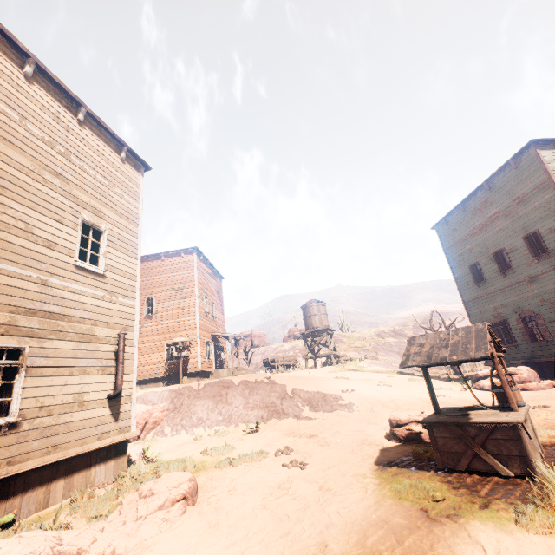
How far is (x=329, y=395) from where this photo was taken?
42.7 ft

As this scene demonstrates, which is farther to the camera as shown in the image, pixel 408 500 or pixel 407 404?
pixel 407 404

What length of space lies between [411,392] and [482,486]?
9939 mm

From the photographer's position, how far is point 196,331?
2177 centimetres

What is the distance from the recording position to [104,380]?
25.7ft

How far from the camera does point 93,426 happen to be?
23.7 feet

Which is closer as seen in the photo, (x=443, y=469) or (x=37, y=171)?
(x=443, y=469)

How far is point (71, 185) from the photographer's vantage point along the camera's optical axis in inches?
324

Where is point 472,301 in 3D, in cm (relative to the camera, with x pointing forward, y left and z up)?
(1852, -1299, -159)

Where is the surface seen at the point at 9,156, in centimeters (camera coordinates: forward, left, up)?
(668, 646, 291)

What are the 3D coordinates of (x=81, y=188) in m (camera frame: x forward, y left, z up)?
(8.55, 6.03, 2.74)

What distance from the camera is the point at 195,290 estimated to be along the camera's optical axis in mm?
22891

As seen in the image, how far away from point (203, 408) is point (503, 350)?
41.7ft

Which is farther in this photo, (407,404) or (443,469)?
(407,404)

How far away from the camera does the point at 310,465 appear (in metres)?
6.26

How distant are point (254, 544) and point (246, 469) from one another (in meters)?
3.32

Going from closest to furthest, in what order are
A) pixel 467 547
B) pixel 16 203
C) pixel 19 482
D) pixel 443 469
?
pixel 467 547
pixel 443 469
pixel 19 482
pixel 16 203

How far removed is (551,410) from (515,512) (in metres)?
7.30

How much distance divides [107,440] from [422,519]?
760cm

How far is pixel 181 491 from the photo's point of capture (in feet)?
16.3

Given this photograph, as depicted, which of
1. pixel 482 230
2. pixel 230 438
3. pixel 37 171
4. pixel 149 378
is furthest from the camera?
pixel 149 378

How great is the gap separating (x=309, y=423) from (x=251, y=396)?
359cm

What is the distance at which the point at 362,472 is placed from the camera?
5395mm
